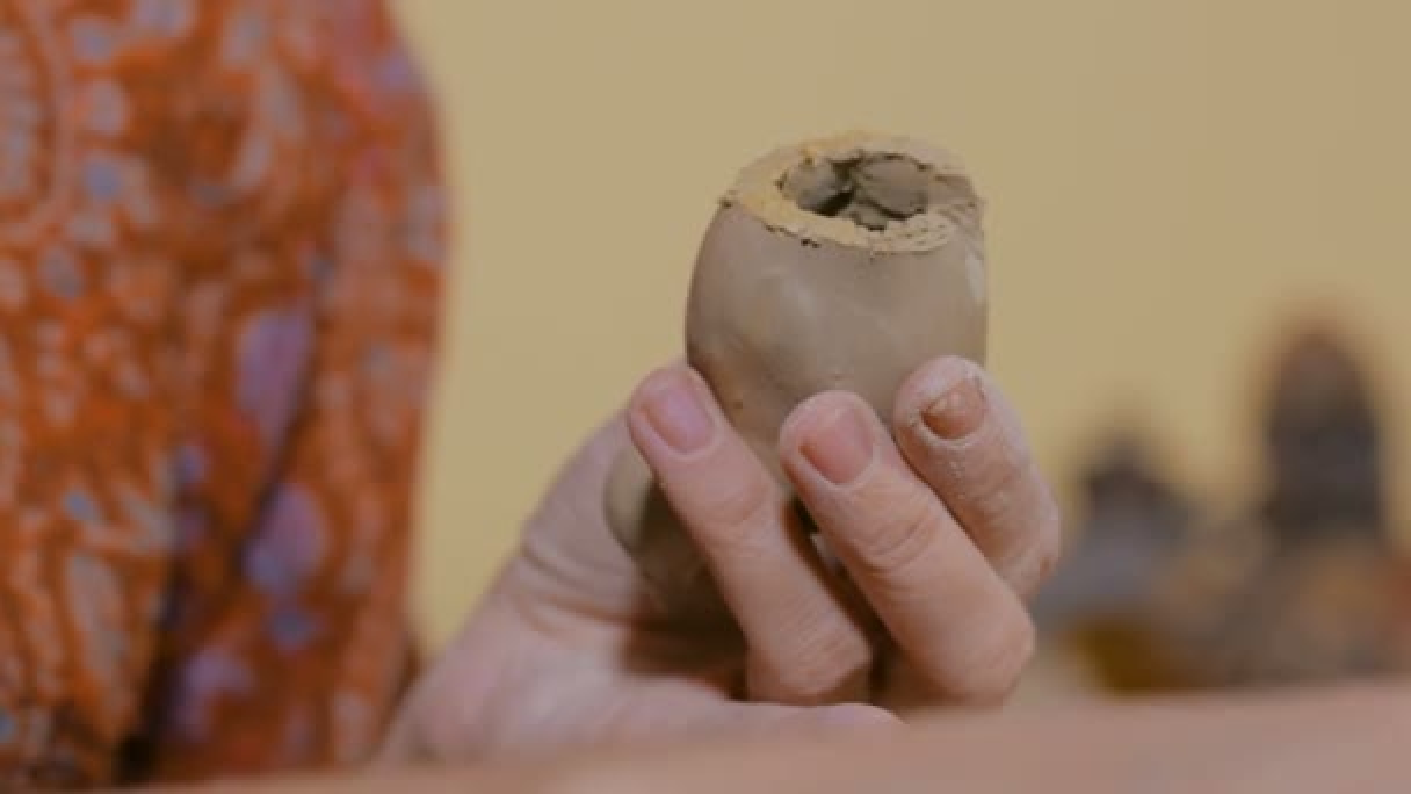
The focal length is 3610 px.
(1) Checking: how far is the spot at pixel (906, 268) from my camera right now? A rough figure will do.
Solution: That's 57 cm.
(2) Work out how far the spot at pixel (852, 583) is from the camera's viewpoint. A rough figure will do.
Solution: I'd say 61 cm.
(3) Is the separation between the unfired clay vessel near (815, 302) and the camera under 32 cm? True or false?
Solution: False
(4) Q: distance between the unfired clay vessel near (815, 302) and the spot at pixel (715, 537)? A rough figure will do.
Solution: Close to 5 cm.
